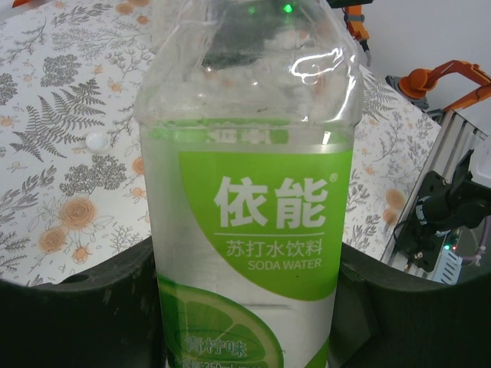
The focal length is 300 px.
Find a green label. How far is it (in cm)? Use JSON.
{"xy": [268, 210], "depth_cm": 7.0}
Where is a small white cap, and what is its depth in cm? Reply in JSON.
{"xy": [97, 141], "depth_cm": 42.4}
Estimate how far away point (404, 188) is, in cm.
55.2
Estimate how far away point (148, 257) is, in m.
0.089
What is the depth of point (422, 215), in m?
0.512
